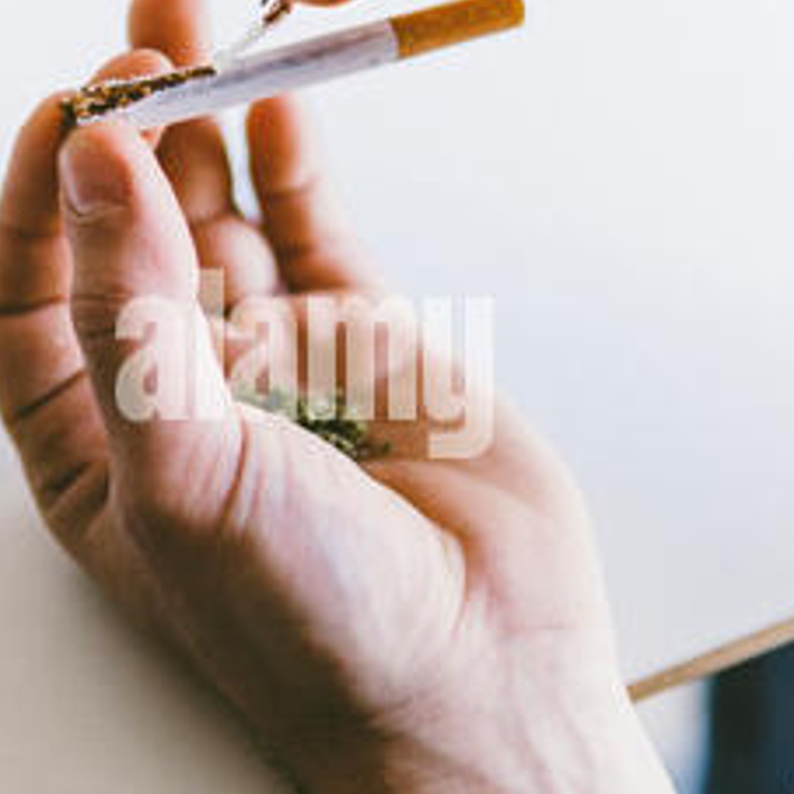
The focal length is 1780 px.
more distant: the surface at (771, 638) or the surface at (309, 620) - the surface at (771, 638)
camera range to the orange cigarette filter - 293 mm
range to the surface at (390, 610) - 327 mm
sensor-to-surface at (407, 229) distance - 414 mm
